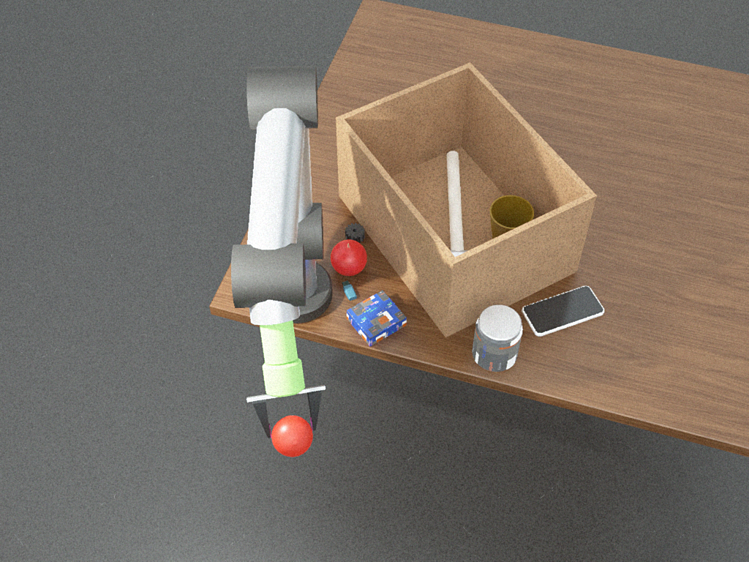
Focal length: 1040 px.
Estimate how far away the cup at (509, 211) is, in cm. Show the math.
Physical size ≈ 8.1 cm
Endpoints: (491, 220), (528, 202)
Size in pixels = √((528 − 491)² + (220 − 202)²) = 41 px
Distance = focal length × physical size / size in pixels = 1040 × 8.1 / 41 = 205.5 cm
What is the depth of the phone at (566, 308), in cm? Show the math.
Physical size ≈ 14.3 cm
Endpoints: (528, 322), (597, 298)
Size in pixels = √((597 − 528)² + (322 − 298)²) = 73 px
Distance = focal length × physical size / size in pixels = 1040 × 14.3 / 73 = 203.7 cm
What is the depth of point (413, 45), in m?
2.381
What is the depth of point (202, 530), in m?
2.352
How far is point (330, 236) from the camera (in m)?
2.043
